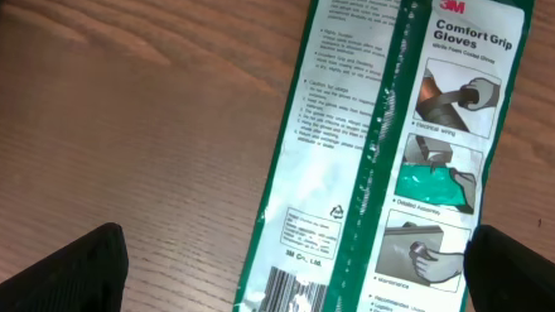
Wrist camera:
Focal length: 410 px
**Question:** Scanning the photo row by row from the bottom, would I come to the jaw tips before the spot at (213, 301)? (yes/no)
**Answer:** No.

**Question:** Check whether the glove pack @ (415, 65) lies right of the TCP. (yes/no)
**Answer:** Yes

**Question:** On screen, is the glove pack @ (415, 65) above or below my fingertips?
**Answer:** The glove pack @ (415, 65) appears above the fingertips in the picture.

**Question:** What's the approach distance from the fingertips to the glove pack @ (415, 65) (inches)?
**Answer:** The axial distance from the jaws to the glove pack @ (415, 65) is 6.5 inches.

